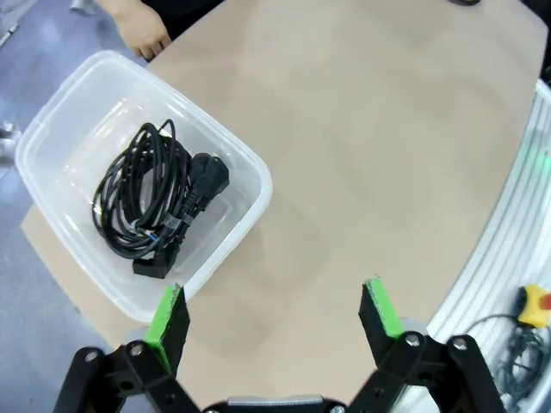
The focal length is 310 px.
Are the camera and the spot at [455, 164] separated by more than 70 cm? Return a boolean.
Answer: false
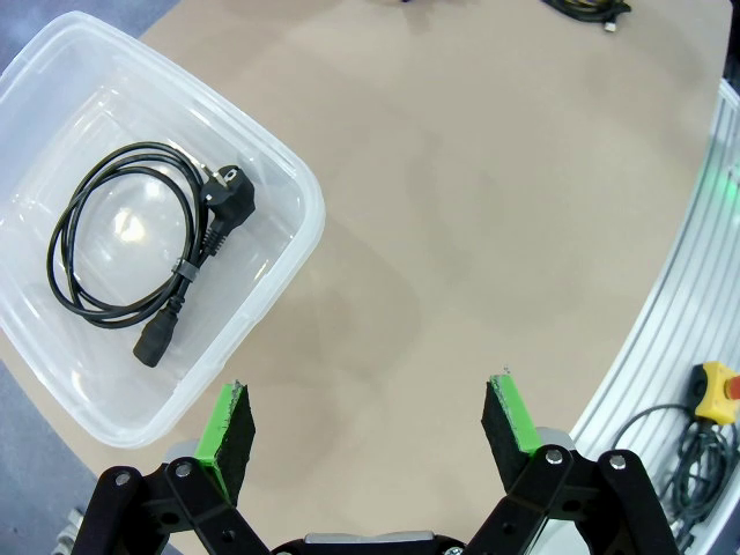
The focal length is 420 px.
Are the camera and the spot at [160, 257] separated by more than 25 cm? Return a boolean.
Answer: true
